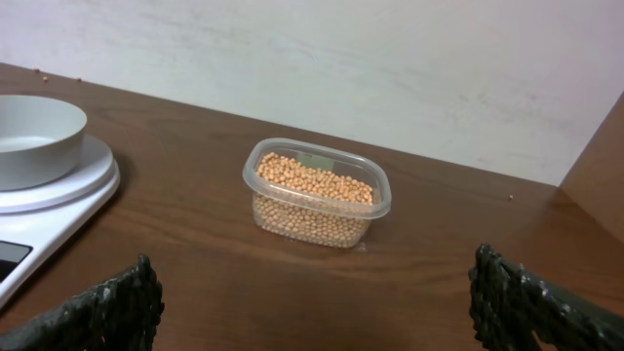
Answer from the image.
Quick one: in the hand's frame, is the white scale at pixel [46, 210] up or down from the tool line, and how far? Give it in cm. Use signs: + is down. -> 7.7
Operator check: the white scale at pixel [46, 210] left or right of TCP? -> left
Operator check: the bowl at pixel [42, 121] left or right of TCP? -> left
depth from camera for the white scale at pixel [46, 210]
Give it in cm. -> 28.4
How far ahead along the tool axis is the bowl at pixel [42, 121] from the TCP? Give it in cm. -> 25.0
